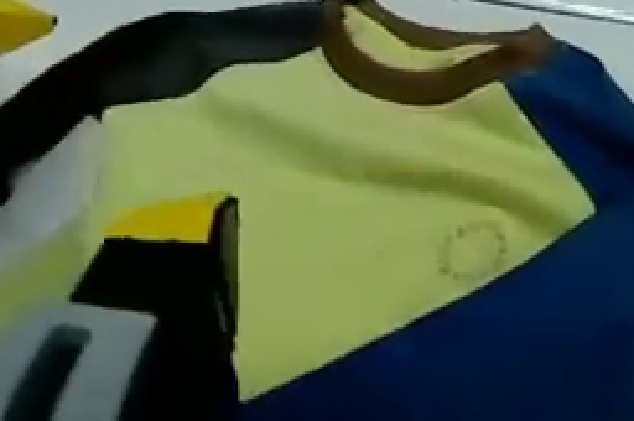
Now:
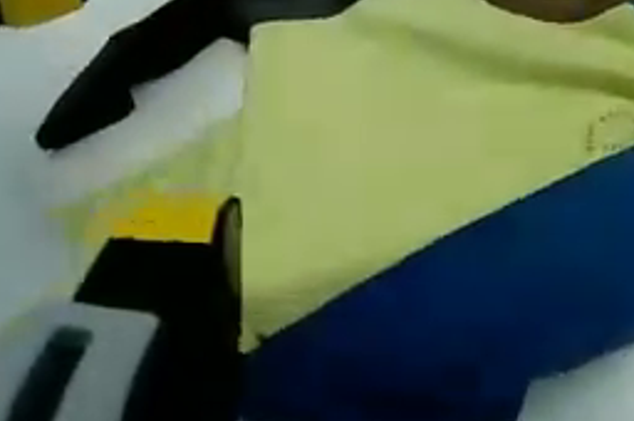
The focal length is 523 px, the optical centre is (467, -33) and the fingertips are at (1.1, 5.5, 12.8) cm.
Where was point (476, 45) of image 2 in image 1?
[322, 137]
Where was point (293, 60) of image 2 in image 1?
[140, 152]
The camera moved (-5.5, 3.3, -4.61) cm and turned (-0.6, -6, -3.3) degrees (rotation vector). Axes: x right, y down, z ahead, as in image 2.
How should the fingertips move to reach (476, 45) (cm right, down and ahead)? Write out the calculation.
Same point in image 1: (322, 137)
Lens distortion: too large to triangulate
Depth by eye ≈ 29.5 cm
Right of the camera = (x - centre x) · depth / focal length = (476 - 467) · 29.5 / 523 = 0.5 cm
Down from the camera = (y - centre y) · depth / focal length = (45 - (-33)) · 29.5 / 523 = 4.4 cm
From the fingertips = (right, down, depth) - fingertips = (0.5, 4.4, 29.5) - (1.1, 5.5, 12.8) = (-0.6, -1.1, 16.7) cm
Between the fingers? no
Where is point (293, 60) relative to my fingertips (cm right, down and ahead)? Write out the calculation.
Same point in image 1: (140, 152)
Lens distortion: too large to triangulate
Depth by eye ≈ 29.9 cm
Right of the camera ≈ -10.4 cm
Down from the camera ≈ 5.6 cm
From the fingertips = (right, down, depth) - fingertips = (-10.4, 5.6, 29.9) - (1.1, 5.5, 12.8) = (-11.5, 0.1, 17.1) cm
Between the fingers? no
